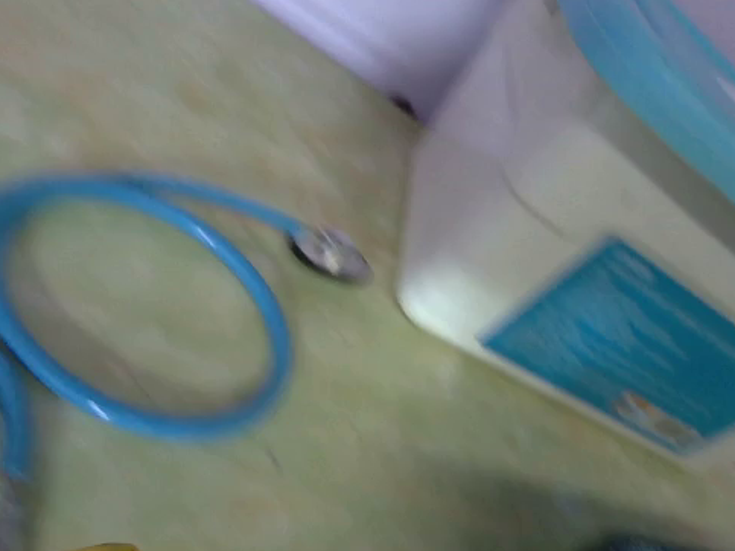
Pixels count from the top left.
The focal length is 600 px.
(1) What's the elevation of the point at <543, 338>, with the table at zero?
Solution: 46 mm.
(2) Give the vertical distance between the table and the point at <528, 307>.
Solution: 58 mm.
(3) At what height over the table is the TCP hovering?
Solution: 133 mm.
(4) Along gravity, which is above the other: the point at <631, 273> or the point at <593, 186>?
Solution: The point at <593, 186>.
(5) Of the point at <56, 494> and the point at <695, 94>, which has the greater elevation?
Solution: The point at <695, 94>.
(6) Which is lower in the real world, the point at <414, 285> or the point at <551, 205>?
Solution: The point at <414, 285>.
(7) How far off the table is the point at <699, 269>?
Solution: 130 mm.
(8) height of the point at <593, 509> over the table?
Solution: 0 mm.
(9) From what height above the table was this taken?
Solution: 206 mm.
